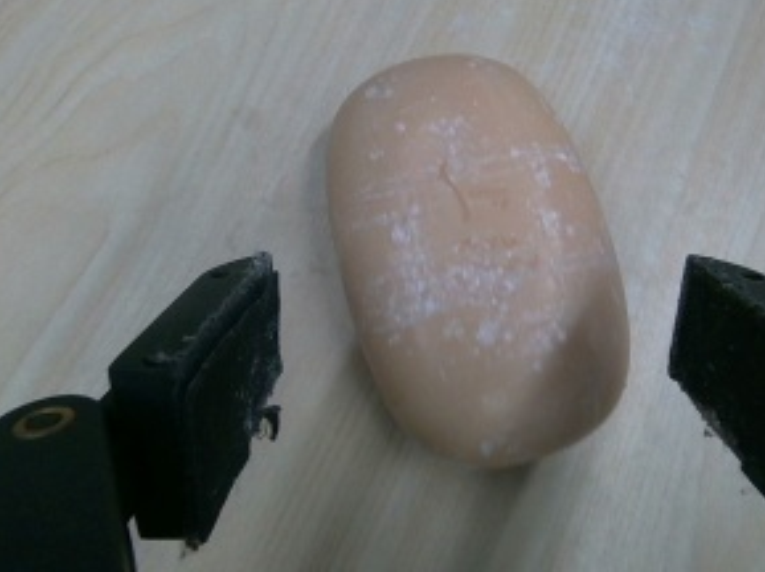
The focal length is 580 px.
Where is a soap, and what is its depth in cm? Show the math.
Pixel: (475, 244)
Opposite edges: (426, 59), (527, 463)
Size in the image = sqrt((527 - 426)^2 + (463 - 59)^2) = 416 px
Actual size ≈ 8.8 cm
Depth = focal length * actual size / size in the image = 580 * 8.8 / 416 = 12.3 cm
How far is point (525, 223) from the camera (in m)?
0.114
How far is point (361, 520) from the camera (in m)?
0.124
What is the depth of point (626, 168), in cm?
15.0
